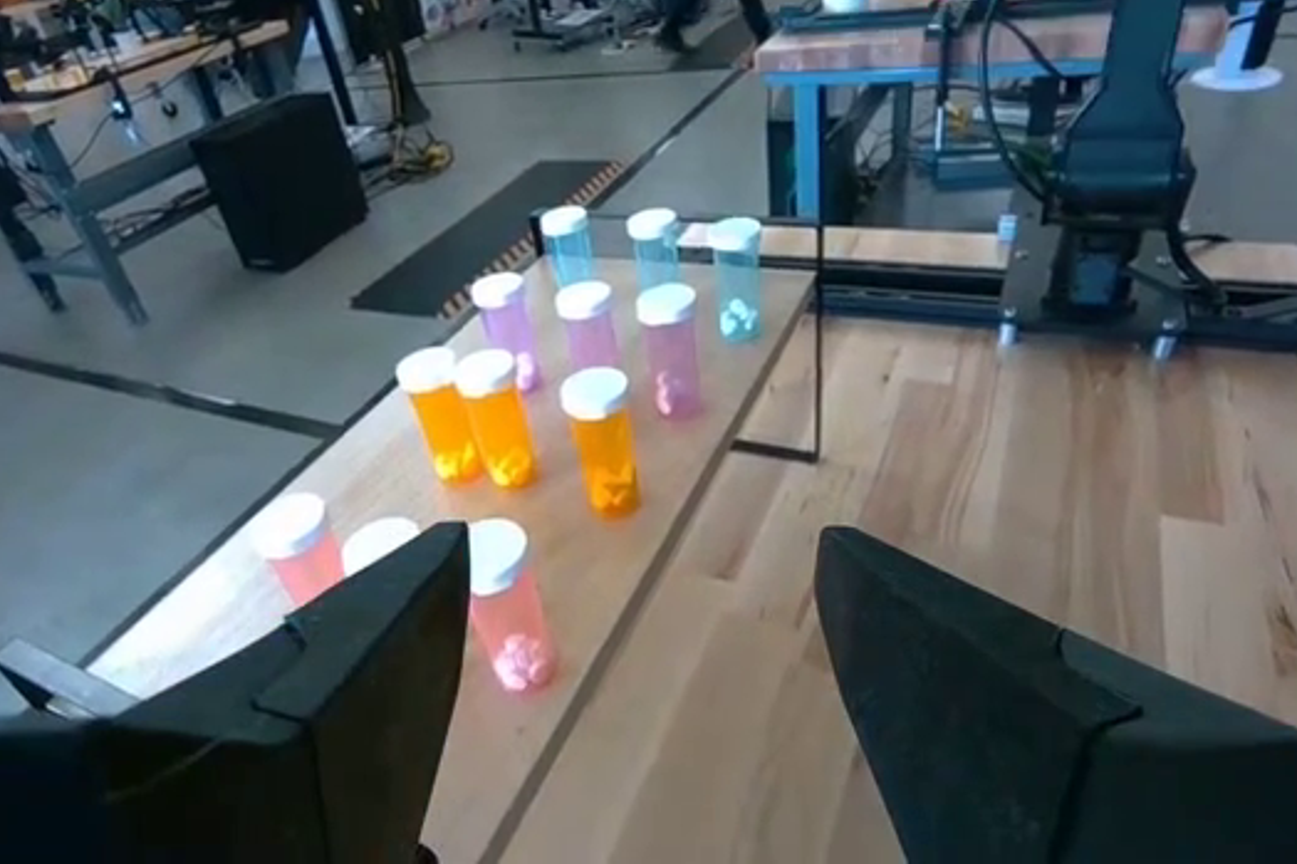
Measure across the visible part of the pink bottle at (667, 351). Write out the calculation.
Real size: about 6.4 cm
Endpoints: (664, 286), (672, 417)
Size in pixels = sqrt((672 - 664)^2 + (417 - 286)^2) = 131 px
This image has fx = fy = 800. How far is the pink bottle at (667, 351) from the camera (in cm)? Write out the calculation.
Depth = focal length * real size / size in pixels = 800 * 6.4 / 131 = 39.1 cm
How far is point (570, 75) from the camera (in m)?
5.031
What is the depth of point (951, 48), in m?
1.440
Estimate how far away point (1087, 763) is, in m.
0.060
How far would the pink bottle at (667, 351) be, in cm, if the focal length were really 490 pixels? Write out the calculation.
Depth = focal length * real size / size in pixels = 490 * 6.4 / 131 = 23.9 cm
